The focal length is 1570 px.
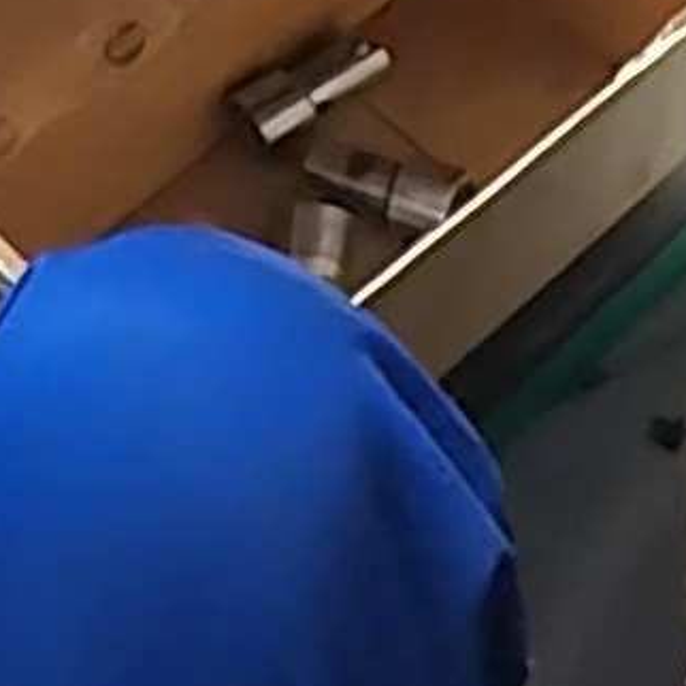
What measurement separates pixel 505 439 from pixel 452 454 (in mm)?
422

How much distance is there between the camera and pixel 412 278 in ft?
1.91

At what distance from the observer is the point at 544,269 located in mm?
656

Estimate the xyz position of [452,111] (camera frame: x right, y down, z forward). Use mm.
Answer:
(61, -129, 867)

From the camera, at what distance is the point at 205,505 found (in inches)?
13.93

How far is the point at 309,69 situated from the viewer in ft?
2.85

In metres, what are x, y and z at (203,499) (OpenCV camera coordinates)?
(-0.031, 0.034, 0.354)

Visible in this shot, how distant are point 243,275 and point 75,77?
0.40m

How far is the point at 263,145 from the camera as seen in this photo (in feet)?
2.84

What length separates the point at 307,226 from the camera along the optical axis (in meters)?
0.84

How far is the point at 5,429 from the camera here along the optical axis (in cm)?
35.8

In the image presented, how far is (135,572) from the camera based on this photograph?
353mm

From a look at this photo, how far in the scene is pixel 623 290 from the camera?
2.453 feet

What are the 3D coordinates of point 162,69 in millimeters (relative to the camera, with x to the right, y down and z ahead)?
(-91, -138, 788)
